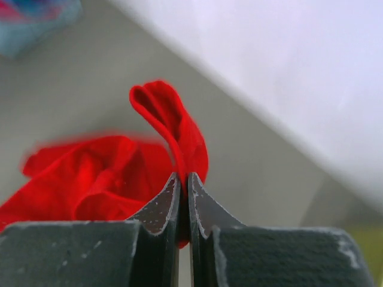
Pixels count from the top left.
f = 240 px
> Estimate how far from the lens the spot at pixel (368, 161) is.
approximately 44.7 centimeters
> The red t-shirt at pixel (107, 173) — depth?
approximately 37.8 centimeters
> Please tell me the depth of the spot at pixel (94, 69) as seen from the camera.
approximately 50.3 centimeters
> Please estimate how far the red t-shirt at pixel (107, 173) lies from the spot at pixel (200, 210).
approximately 32.3 centimeters
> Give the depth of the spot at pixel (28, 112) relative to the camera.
approximately 44.8 centimeters
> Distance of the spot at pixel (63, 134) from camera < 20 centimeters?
nope
